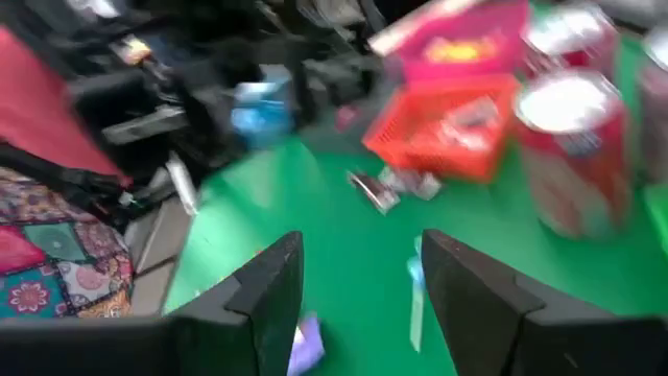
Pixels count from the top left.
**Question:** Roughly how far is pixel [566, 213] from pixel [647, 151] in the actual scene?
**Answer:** My estimate is 7.2 cm.

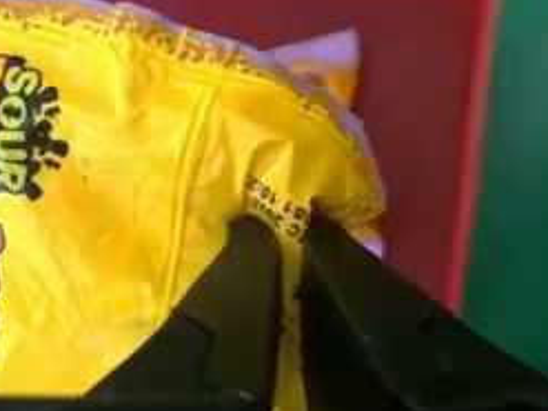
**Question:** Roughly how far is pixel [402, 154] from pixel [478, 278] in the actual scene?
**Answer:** My estimate is 4.5 cm.

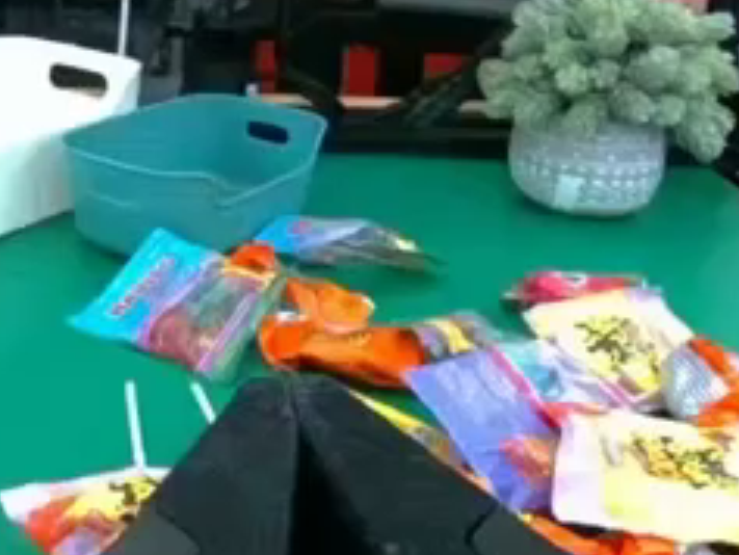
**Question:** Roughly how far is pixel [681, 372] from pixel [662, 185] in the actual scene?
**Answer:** My estimate is 32.1 cm.

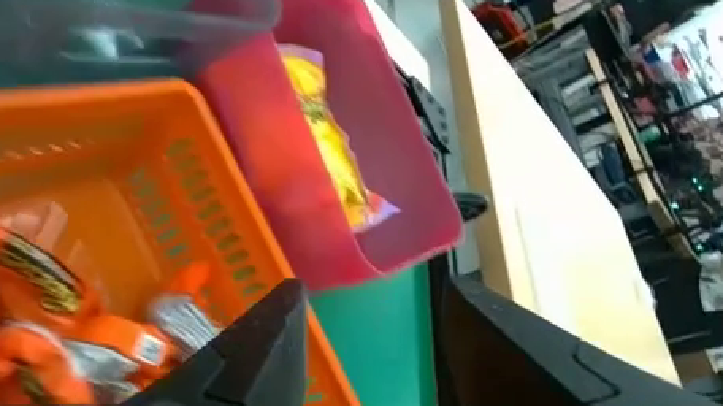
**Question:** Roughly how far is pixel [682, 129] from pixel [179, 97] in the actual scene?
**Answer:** My estimate is 380.1 cm.

